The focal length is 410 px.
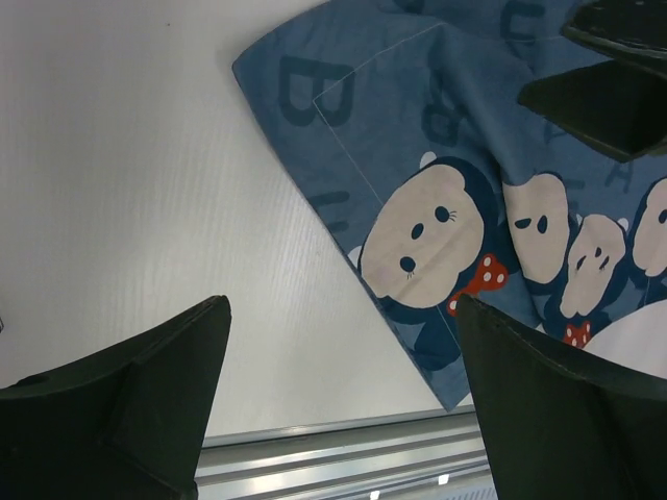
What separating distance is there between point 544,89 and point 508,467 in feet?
0.830

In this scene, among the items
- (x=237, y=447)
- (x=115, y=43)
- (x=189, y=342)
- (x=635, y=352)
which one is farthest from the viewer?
(x=635, y=352)

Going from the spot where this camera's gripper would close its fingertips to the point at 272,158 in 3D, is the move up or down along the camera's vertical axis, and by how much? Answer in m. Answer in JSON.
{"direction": "up", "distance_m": 0.085}

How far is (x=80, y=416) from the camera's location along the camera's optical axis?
0.217 feet

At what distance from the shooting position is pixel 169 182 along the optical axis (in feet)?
0.877

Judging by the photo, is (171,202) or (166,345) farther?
(171,202)

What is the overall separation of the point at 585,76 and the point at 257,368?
0.320m

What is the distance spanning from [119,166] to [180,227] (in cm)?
5.4

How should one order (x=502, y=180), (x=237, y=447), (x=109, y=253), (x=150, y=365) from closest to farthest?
(x=150, y=365) → (x=109, y=253) → (x=237, y=447) → (x=502, y=180)

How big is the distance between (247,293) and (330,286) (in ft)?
0.232

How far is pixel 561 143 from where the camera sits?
41.3 centimetres

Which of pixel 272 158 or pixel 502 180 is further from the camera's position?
pixel 502 180

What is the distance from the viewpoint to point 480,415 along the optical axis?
122 mm

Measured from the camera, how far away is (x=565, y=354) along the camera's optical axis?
0.088 meters

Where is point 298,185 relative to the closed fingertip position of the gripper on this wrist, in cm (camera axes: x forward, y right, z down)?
(15.5, -3.1, -6.7)

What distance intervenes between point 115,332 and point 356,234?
19.3 cm

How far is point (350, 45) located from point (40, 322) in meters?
0.282

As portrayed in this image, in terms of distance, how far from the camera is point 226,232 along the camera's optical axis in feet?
0.962

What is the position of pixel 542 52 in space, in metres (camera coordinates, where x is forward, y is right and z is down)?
(0.372, 0.188, -0.183)

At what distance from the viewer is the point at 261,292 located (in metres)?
0.318

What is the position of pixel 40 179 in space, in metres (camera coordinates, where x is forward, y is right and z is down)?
(0.237, -0.176, -0.042)

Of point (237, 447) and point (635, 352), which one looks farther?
point (635, 352)

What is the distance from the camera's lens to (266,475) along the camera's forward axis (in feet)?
1.219

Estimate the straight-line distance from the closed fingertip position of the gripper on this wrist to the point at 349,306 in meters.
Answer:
0.211

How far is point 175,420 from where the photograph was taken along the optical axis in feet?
0.334

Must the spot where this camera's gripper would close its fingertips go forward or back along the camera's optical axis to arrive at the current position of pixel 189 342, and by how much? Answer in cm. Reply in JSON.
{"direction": "back", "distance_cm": 3.8}

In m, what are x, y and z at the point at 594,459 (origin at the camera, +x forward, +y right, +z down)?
(0.067, 0.042, 0.035)
